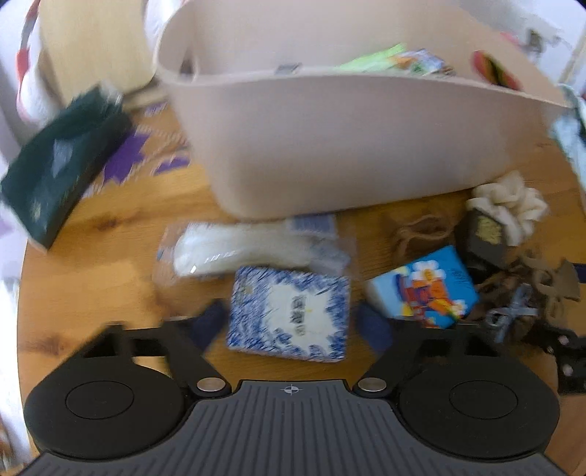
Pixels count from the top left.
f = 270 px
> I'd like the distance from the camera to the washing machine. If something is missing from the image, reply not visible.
not visible
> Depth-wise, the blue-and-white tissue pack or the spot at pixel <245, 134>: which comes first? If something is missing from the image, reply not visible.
The spot at pixel <245, 134> is nearer the lens.
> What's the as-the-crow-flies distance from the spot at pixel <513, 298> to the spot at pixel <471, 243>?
Estimated: 49 millimeters.
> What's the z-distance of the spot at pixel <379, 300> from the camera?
149 millimeters, roughly.
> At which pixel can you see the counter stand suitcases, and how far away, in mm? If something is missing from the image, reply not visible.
not visible
